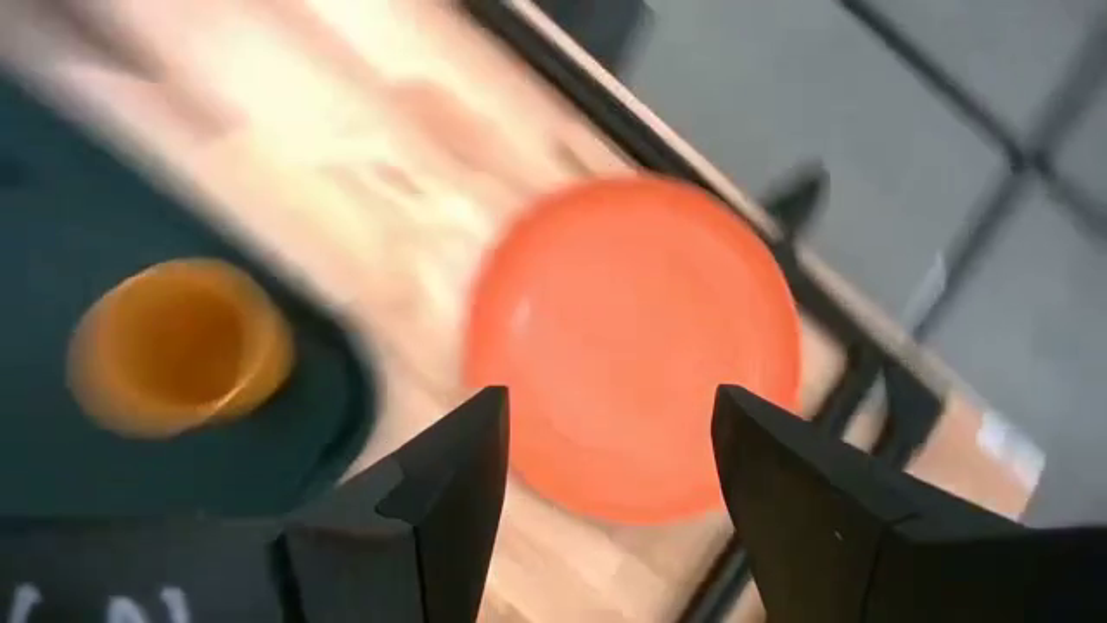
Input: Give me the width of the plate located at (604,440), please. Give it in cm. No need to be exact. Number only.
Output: 26
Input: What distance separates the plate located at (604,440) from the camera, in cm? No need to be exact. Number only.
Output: 42
